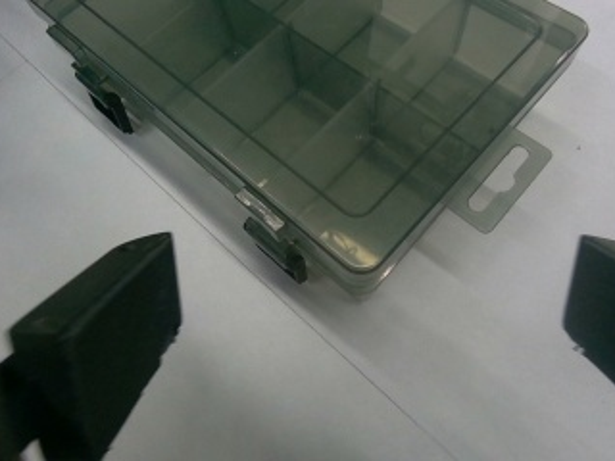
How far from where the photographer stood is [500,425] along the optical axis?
0.490 ft

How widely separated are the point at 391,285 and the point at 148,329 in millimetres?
112

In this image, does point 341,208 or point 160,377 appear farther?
point 160,377

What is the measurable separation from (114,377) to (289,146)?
147 millimetres

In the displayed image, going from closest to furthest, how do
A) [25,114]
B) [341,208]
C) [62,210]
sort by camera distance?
[341,208], [62,210], [25,114]

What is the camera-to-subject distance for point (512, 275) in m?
0.167

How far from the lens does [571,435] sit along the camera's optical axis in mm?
145

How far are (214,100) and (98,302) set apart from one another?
121mm

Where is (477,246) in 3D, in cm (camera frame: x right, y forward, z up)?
(7.2, 17.3, -0.7)

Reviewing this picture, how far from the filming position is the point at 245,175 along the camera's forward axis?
0.139 meters

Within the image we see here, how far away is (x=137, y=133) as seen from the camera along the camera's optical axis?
217mm

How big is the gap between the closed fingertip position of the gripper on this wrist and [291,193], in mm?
35

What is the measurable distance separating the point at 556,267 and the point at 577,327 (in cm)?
8.8

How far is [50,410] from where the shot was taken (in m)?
0.062

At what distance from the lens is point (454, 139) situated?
13.8 cm

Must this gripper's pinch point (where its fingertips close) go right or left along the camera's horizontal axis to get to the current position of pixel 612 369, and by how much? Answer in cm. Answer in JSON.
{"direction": "right", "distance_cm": 4.6}

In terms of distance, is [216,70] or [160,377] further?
[216,70]

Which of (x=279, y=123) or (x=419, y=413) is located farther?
(x=279, y=123)

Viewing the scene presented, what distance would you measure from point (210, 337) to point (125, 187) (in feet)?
0.284

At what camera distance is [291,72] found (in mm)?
197

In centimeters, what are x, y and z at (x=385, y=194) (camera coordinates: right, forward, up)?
(2.4, 12.9, 1.1)

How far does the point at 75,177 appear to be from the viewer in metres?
0.213

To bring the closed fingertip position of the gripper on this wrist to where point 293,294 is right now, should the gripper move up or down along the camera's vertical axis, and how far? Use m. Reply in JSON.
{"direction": "down", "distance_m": 0.021}

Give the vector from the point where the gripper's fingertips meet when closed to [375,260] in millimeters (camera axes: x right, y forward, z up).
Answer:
(4, 9, -2)

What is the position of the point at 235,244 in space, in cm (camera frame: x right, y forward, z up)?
(-3.2, 18.9, -0.6)

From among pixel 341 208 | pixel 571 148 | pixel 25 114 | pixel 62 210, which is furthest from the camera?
pixel 25 114

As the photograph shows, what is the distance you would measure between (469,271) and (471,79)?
0.317ft
